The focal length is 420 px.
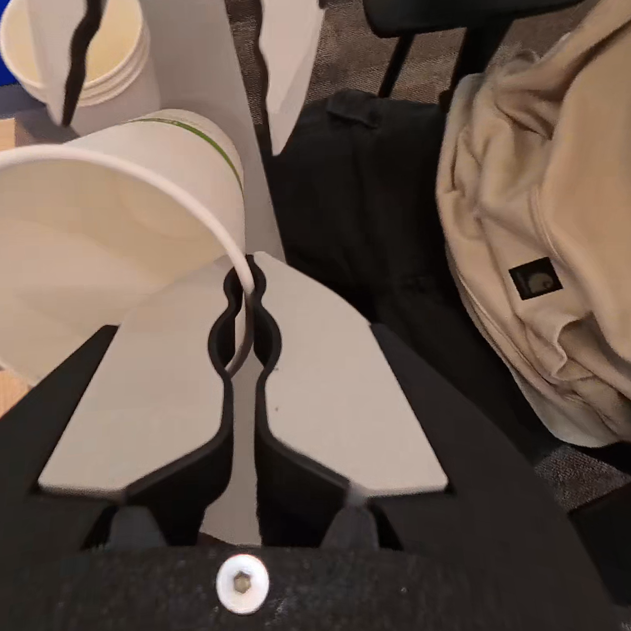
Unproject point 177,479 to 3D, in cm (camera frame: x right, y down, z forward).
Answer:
(-2.2, 2.6, 6.5)

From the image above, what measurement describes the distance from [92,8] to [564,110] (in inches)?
15.63

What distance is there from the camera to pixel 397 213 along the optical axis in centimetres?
51.5

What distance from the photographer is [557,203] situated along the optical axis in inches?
15.68

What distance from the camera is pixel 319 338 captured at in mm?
93

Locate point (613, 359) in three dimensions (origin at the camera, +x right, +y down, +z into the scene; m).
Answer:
(0.268, 0.038, 0.445)

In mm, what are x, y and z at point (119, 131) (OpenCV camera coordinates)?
(-57, -54, 112)

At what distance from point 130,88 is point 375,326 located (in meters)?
0.252

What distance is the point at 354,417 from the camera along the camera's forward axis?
0.253 feet

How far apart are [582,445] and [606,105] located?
363mm

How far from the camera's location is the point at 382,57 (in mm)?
1228

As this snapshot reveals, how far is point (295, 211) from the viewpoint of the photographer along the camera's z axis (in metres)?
0.524

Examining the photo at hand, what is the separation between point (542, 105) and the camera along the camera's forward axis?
44.5 centimetres

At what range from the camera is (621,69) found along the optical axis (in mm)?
378

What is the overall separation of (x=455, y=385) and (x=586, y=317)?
0.133m

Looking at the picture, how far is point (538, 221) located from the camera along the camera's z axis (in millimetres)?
401

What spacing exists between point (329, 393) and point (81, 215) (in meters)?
0.105

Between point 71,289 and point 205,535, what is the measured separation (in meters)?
0.241
